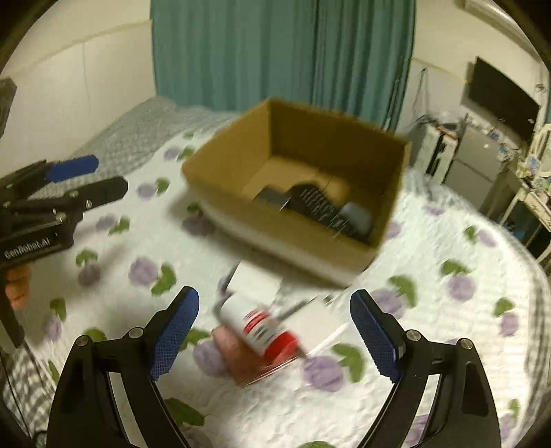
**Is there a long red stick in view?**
no

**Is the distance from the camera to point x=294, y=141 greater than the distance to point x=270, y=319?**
yes

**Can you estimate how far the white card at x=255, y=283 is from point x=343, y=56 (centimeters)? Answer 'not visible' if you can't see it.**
219.4

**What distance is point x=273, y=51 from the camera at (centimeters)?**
116.6

